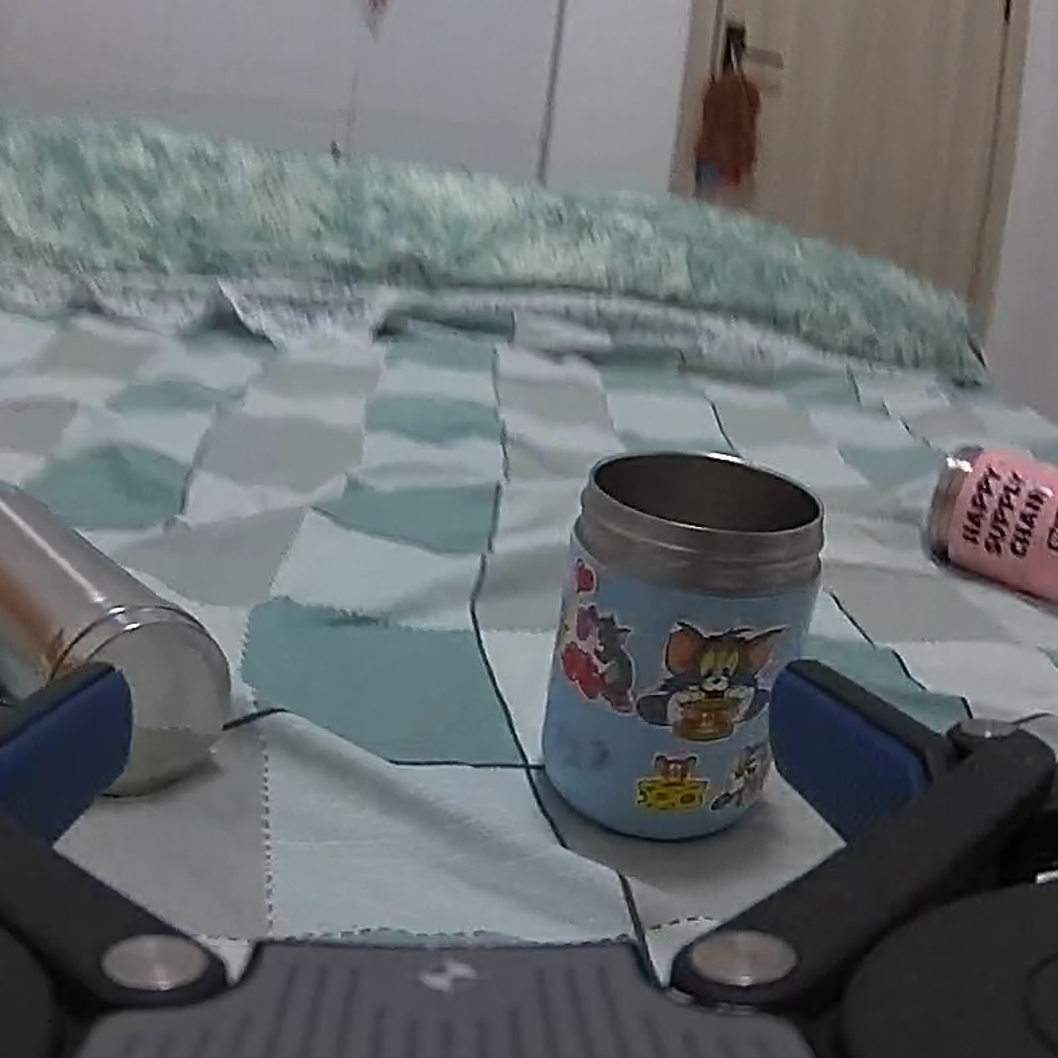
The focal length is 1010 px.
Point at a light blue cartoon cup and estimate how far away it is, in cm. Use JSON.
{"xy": [680, 649], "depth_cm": 28.3}
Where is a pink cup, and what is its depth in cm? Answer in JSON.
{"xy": [1026, 524], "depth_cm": 53.7}
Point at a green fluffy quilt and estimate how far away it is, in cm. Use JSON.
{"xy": [324, 213], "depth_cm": 112.7}
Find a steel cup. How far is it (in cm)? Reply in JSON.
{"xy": [75, 636], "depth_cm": 28.0}
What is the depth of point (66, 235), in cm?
107.8
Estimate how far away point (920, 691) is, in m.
0.407
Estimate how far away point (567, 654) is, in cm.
31.0
